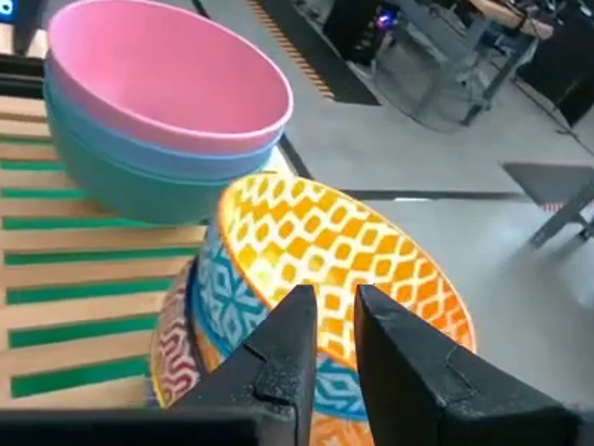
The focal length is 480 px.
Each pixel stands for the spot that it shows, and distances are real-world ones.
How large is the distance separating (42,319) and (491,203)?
9.444 ft

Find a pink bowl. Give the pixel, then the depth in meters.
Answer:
(171, 74), 0.355 meters

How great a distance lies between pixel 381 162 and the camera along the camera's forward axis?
266.5 centimetres

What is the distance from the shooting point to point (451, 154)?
121.25 inches

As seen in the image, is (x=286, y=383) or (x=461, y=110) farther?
(x=461, y=110)

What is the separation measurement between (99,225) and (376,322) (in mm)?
289

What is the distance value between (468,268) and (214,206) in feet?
7.104

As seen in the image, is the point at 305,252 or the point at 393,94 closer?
the point at 305,252

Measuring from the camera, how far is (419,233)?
91.50 inches

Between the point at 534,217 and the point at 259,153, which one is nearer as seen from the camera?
the point at 259,153

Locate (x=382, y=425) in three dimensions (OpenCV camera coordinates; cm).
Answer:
(1.5, 3.6, 8.6)

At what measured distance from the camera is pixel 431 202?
2.572m

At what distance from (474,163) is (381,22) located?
118.2cm

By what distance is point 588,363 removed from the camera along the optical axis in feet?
6.987

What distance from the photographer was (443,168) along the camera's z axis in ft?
9.538

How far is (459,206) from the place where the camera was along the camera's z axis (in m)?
2.665

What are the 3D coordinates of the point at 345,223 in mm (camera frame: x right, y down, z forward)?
(24, 0, 241)

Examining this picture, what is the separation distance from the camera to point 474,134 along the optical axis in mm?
3477
